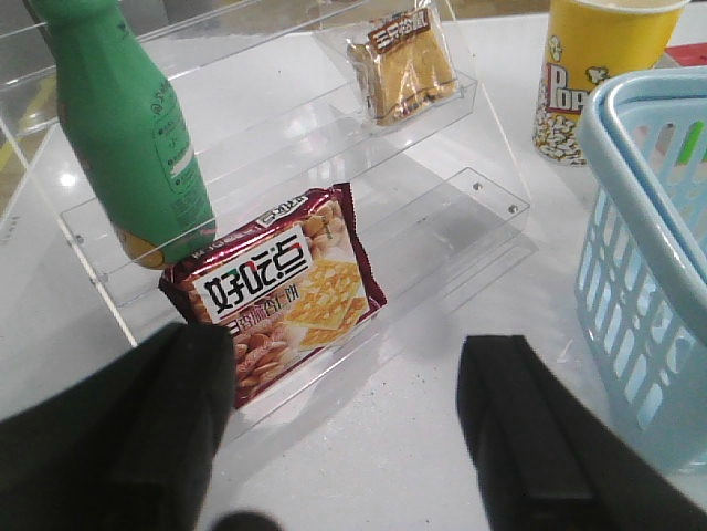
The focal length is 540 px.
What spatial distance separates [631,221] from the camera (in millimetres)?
283

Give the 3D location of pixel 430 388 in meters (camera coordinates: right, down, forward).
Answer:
(0.058, 0.112, 0.412)

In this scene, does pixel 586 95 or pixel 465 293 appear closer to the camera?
pixel 465 293

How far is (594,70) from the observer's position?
49.5 centimetres

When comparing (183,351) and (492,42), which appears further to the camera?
(492,42)

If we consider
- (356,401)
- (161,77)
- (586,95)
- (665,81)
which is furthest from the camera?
(586,95)

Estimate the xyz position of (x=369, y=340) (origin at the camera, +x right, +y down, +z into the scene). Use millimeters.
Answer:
(12, 81, 444)

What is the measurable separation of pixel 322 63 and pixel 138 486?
74.9cm

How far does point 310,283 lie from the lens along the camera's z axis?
0.386m

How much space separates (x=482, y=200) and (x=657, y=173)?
7.09 inches

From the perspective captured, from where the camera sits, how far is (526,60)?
741 mm

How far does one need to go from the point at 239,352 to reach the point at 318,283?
7.2 cm

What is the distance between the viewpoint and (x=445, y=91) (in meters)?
0.467

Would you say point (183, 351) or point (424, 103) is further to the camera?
point (424, 103)

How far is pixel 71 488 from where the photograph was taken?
0.068m

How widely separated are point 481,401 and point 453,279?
1.298 feet

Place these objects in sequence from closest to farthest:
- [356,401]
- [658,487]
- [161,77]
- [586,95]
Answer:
[658,487]
[161,77]
[356,401]
[586,95]

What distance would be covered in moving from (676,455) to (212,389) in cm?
34.5

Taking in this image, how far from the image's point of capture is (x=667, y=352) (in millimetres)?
305

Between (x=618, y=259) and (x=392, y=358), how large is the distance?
18.0 centimetres

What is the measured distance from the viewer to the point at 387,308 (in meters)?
0.467

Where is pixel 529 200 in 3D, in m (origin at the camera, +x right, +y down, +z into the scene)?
(0.177, -0.041, 0.550)

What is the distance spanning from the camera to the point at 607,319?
384 millimetres
